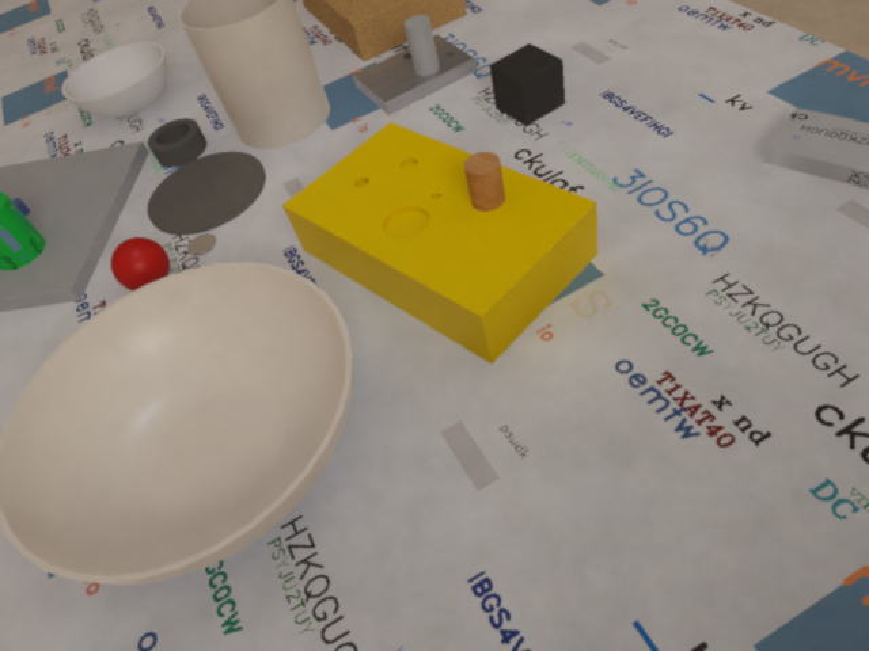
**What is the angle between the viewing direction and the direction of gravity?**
41°

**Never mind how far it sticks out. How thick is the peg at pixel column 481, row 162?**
2 cm

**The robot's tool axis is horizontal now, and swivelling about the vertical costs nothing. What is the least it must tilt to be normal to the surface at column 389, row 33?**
0°

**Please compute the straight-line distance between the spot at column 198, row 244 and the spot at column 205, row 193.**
6 cm

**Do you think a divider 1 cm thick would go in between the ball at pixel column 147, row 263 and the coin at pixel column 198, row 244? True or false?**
true

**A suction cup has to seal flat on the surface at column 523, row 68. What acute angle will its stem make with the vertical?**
0°

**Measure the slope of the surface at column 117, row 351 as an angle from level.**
60°

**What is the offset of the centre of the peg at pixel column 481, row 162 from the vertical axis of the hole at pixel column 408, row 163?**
7 cm

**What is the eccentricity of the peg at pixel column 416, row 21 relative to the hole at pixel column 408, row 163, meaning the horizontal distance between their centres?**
18 cm

